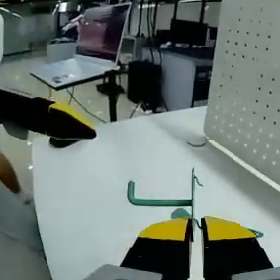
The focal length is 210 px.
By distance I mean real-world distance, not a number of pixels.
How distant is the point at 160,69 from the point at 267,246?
2.587m

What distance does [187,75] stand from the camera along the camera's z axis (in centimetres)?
226.3

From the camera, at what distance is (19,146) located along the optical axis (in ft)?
6.193

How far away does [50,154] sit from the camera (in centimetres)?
46.3

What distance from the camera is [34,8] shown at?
438.6cm

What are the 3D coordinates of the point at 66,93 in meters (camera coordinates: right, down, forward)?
(-1.189, -0.689, 3.128)

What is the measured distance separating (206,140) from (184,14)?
485.4 cm

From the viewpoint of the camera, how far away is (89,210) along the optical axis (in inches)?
12.95

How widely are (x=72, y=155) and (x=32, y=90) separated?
3393 millimetres

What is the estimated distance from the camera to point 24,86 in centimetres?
343.6

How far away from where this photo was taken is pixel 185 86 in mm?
2347

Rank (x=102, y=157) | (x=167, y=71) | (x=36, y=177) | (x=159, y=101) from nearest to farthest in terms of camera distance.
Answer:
(x=36, y=177) → (x=102, y=157) → (x=167, y=71) → (x=159, y=101)

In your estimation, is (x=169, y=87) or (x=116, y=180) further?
(x=169, y=87)

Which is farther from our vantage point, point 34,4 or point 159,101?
point 34,4

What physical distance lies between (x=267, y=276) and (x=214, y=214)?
28.8 cm

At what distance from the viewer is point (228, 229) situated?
8.7 cm

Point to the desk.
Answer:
(104, 162)

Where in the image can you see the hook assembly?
(161, 202)

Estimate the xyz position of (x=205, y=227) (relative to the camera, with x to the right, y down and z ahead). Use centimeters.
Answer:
(3.0, 4.4, 9.5)
